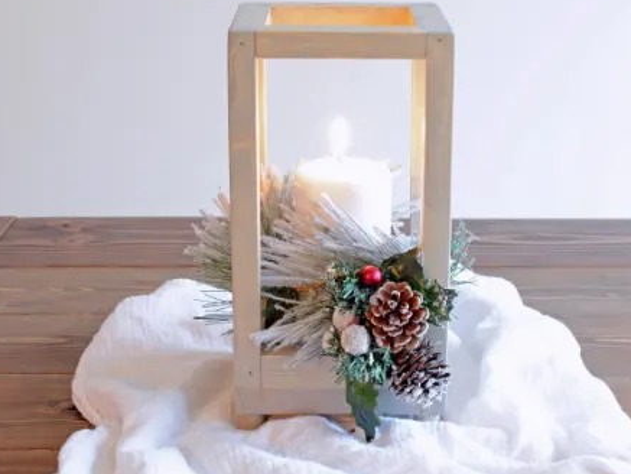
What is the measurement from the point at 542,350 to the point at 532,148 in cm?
152

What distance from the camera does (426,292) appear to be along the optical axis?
92 cm

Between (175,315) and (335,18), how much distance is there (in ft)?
1.04

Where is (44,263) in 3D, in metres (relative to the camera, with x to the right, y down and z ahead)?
(-0.30, 0.03, 1.36)

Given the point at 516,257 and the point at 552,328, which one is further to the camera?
the point at 516,257

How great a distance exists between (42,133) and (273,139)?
0.47 meters

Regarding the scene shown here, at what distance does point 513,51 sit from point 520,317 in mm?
1432

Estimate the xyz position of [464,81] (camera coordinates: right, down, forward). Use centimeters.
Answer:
(30, -31, 250)

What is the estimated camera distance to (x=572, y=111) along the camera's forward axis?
8.33ft

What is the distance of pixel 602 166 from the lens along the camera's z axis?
8.48ft

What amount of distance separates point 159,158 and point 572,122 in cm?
85

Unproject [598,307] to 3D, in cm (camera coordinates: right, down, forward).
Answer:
(28, 7, 123)

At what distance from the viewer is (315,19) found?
1070 mm

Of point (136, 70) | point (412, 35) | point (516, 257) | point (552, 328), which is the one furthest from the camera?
point (136, 70)

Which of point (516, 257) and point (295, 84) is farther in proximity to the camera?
point (295, 84)

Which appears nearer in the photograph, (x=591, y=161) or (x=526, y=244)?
(x=526, y=244)

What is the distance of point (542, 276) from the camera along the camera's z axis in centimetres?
133

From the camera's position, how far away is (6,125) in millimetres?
2527

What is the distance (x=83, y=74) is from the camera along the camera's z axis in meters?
2.48

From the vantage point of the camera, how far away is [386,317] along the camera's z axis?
0.90 metres

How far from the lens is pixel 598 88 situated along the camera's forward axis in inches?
99.5

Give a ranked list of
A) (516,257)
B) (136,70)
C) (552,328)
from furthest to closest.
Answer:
(136,70) > (516,257) > (552,328)

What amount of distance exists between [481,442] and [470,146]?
1.66 m
